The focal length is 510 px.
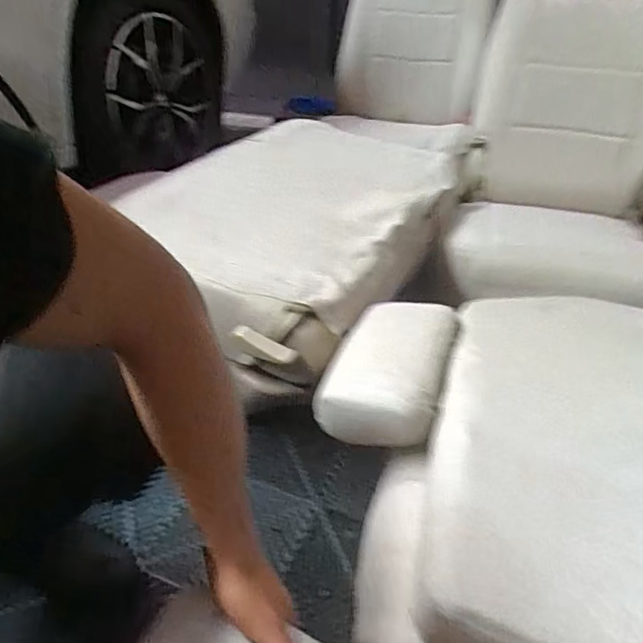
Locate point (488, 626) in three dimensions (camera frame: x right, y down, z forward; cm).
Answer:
(14.1, 25.7, 42.9)

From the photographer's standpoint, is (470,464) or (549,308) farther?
(549,308)

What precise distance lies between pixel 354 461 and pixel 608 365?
0.41 meters

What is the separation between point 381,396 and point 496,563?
240mm

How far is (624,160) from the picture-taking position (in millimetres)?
1280

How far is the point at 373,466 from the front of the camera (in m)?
0.83

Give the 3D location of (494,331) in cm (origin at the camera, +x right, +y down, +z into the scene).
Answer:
(25.5, 1.5, 75.0)

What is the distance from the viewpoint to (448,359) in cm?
71.3

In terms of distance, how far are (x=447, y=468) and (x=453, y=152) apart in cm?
113.3

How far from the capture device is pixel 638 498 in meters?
0.53

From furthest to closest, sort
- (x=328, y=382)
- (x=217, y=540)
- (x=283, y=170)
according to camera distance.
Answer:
(x=283, y=170), (x=328, y=382), (x=217, y=540)

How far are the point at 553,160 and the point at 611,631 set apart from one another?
1209 millimetres

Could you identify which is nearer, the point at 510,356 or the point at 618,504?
the point at 618,504

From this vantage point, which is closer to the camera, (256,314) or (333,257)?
(256,314)

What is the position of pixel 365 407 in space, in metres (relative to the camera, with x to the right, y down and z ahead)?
(0.057, 0.111, 0.658)

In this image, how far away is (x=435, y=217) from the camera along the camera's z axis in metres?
1.15

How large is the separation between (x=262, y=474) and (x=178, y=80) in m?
1.57

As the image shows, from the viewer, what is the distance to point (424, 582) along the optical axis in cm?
45.7

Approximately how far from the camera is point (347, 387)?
67.2 centimetres

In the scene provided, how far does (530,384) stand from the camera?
651 mm

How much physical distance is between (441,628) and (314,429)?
0.47 metres

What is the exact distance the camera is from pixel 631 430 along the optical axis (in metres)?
0.60

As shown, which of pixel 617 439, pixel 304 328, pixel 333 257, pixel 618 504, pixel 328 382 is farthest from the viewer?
pixel 333 257
